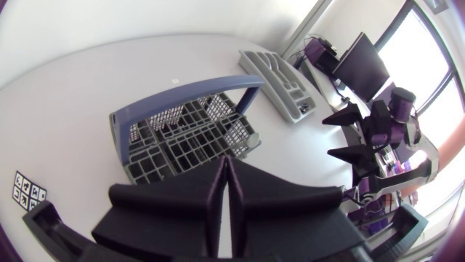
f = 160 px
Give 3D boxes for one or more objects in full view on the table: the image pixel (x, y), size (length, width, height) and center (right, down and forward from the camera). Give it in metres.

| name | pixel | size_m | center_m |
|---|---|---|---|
| gray dishwasher cutlery basket | [160, 136] | [0.220, 0.120, 0.217] | [-0.067, 0.006, 0.252] |

